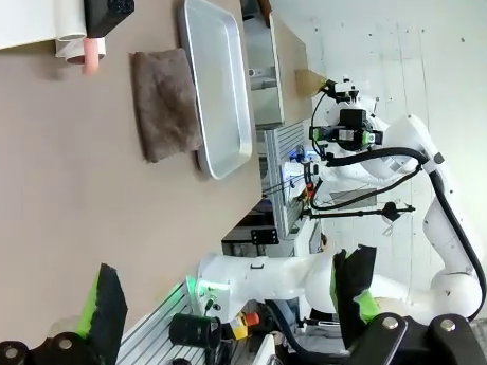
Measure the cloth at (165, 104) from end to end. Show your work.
Real span ≈ 15.9 cm
Endpoints: (158, 53), (173, 154)
Span in pixels = sqrt((173 - 158)^2 + (154 - 53)^2) = 102 px
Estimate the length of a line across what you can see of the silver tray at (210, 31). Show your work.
Real span ≈ 37.4 cm
Endpoints: (205, 0), (231, 173)
Span in pixels = sqrt((231 - 205)^2 + (173 - 0)^2) = 175 px
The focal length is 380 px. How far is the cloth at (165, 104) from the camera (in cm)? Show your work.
Distance from the camera = focal length * real span / span in pixels = 380 * 15.9 / 102 = 59.2 cm
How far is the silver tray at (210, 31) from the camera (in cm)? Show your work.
Distance from the camera = focal length * real span / span in pixels = 380 * 37.4 / 175 = 81.2 cm
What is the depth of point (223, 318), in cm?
98.1
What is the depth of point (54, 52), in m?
0.378
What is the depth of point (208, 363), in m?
0.949
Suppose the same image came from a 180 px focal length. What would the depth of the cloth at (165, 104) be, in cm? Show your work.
Distance from the camera = focal length * real span / span in pixels = 180 * 15.9 / 102 = 28.1 cm
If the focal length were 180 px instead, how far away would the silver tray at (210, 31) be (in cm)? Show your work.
Distance from the camera = focal length * real span / span in pixels = 180 * 37.4 / 175 = 38.5 cm
